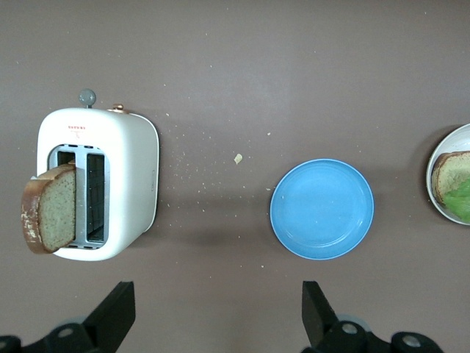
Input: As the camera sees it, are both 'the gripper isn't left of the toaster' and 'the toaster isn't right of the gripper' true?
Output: yes
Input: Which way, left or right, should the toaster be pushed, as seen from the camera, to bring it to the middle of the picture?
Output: right
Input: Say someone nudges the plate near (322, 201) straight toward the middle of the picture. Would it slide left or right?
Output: left
